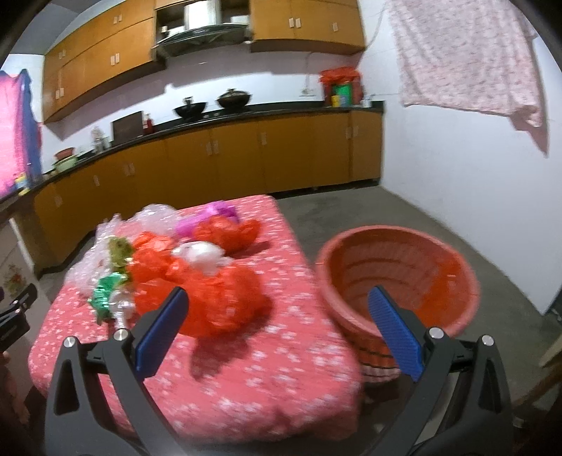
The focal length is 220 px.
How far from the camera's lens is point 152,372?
0.060 m

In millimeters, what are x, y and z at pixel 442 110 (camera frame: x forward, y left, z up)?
(984, -1103, 811)

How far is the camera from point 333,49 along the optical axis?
159.1 cm

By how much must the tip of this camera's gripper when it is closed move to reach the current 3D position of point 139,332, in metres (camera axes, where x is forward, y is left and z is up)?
(-0.064, 0.057, -0.005)

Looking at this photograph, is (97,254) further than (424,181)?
No

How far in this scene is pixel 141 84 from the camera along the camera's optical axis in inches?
59.61

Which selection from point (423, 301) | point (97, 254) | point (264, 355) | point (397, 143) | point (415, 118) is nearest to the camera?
point (264, 355)

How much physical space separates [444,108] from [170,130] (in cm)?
201.1

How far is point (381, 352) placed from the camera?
8.84 inches

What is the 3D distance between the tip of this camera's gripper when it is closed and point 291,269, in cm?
19.8

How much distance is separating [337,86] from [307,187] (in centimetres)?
114.4

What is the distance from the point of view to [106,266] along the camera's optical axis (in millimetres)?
312

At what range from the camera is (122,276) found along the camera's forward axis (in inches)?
9.50

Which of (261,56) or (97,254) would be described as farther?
(261,56)

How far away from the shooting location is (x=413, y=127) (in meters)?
1.337

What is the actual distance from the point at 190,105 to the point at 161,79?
697 millimetres

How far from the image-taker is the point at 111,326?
0.737 ft

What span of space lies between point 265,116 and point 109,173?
1.435 m

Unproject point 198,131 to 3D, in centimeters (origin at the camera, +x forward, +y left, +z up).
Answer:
(146.6, 63.2, 75.8)

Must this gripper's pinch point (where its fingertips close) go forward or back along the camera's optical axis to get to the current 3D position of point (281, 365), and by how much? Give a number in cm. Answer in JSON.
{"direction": "forward", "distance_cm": 6.0}

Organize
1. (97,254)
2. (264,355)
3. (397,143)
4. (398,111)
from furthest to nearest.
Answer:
1. (397,143)
2. (398,111)
3. (97,254)
4. (264,355)

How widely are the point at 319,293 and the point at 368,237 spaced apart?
0.643 feet

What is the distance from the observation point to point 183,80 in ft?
5.349

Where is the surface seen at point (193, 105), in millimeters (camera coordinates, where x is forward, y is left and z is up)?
(1481, 718, 1031)

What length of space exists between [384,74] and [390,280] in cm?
193.6

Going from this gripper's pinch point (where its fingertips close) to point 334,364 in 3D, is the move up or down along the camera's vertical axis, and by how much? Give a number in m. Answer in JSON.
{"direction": "down", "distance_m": 0.101}

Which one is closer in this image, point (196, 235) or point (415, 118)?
point (196, 235)
